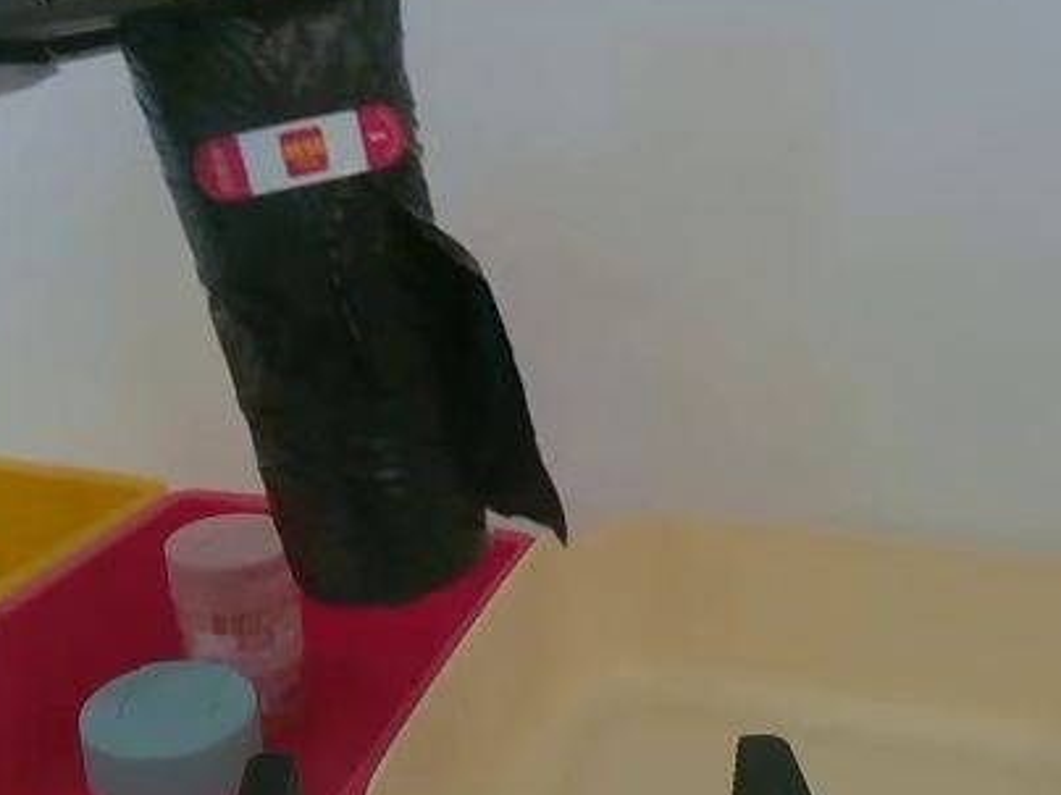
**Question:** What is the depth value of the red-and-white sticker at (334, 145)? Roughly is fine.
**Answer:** 17 cm

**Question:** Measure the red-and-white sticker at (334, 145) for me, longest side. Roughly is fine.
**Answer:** 4 cm

